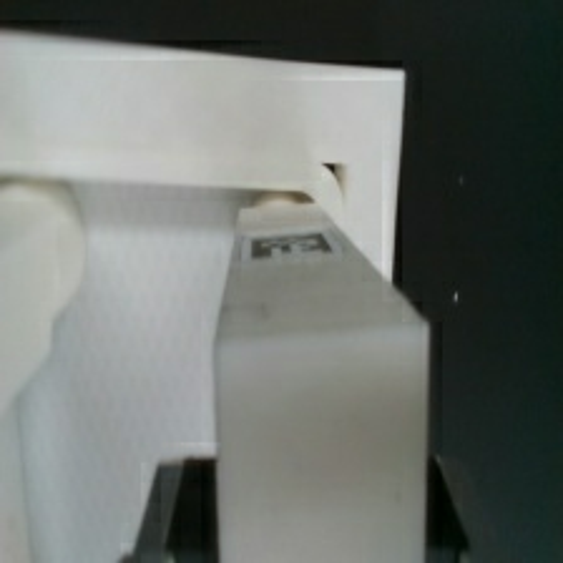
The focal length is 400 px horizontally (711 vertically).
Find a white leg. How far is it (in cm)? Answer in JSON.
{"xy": [307, 378], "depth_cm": 6.4}
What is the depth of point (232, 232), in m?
0.183
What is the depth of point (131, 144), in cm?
14.9
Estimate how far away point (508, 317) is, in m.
0.197
